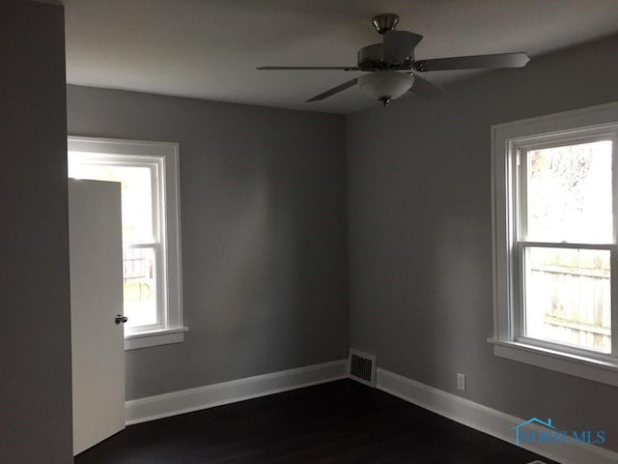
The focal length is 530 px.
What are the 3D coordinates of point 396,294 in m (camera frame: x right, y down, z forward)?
(0.75, 0.54, 4.54)

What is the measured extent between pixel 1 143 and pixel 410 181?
302 centimetres

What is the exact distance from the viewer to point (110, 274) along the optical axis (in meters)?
3.71

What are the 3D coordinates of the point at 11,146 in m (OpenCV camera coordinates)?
(-1.27, -0.36, 2.24)

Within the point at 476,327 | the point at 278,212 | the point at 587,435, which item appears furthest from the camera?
the point at 278,212

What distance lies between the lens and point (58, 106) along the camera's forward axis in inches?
92.4

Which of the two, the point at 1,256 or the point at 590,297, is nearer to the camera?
the point at 1,256

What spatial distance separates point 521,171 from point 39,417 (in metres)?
3.13

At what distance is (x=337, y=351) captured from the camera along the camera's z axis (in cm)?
506

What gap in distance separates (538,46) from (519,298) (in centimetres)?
161

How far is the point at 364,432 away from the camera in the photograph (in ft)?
12.4

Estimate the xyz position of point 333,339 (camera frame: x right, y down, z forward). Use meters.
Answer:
(0.24, 1.03, 5.04)

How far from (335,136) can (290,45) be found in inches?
82.2

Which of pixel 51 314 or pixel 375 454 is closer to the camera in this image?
pixel 51 314

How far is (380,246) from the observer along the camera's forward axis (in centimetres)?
470

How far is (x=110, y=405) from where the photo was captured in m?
3.71

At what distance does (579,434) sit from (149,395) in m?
3.01

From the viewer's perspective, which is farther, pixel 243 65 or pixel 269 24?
pixel 243 65

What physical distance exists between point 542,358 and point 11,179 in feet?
10.3

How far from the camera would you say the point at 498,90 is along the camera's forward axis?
3580 millimetres

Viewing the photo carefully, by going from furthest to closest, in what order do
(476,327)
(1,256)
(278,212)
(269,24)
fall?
(278,212)
(476,327)
(269,24)
(1,256)

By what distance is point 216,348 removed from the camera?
14.4ft

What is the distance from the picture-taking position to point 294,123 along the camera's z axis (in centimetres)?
477
